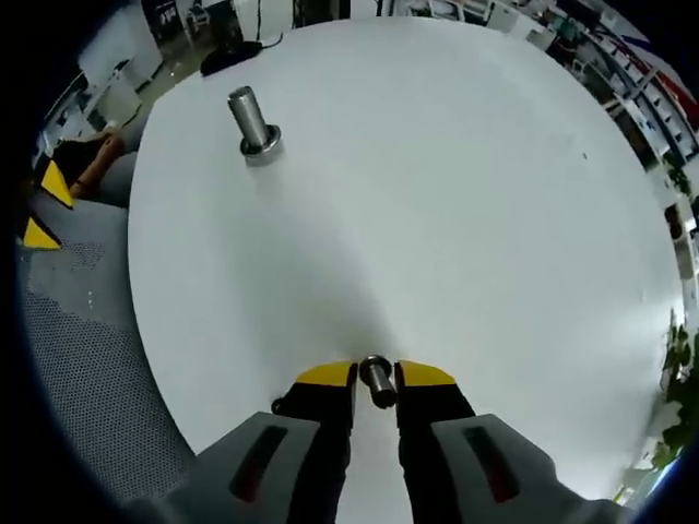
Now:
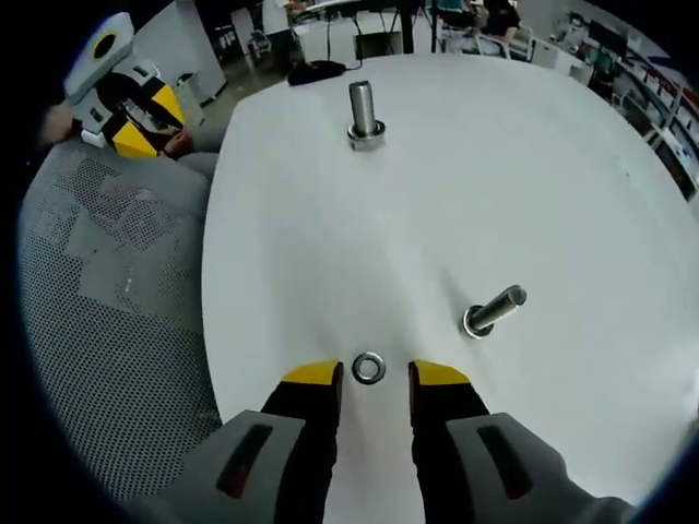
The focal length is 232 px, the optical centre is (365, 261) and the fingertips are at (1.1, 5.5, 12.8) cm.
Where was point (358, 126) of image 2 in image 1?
[249, 138]
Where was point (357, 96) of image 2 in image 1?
[240, 108]
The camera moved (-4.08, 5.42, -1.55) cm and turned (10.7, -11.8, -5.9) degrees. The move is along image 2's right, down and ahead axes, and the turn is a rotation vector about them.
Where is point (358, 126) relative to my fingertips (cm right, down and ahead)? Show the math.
Same point in image 1: (249, 138)
Lens distortion: noticeable, but triangulation still works here
With the camera's turn undone = (249, 138) rotated by (-10.7, 11.8, 5.9) degrees = (319, 188)
Parallax in y = 188 - 126 = 62 px
Pixels from centre = 188 - 261 = -73 px
Depth = (focal length · move down - pixels from centre · move ahead) / parallax = (232 · 5.42 - (-73) · (-1.55)) / 62 = (1257.44 - 113.15) / 62 = 1144.29 / 62 = 18.5 cm
Right of the camera ≈ -0.6 cm
Down from the camera ≈ -12.3 cm
From the fingertips = (right, down, depth) - fingertips = (-0.6, -12.3, 18.5) - (1.1, 5.5, 12.8) = (-1.7, -17.8, 5.7) cm
Between the fingers? no
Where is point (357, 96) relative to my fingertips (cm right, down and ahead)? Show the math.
Same point in image 1: (240, 108)
Lens distortion: noticeable, but triangulation still works here
With the camera's turn undone = (240, 108) rotated by (-10.7, 11.8, 5.9) degrees = (316, 165)
Parallax in y = 165 - 96 = 69 px
Pixels from centre = 165 - 261 = -96 px
Depth = (focal length · move down - pixels from centre · move ahead) / parallax = (232 · 5.42 - (-96) · (-1.55)) / 69 = (1257.44 - 148.8) / 69 = 1108.64 / 69 = 16.1 cm
Right of the camera ≈ -0.7 cm
Down from the camera ≈ -14.0 cm
From the fingertips = (right, down, depth) - fingertips = (-0.7, -14.0, 16.1) - (1.1, 5.5, 12.8) = (-1.8, -19.5, 3.3) cm
Between the fingers? no
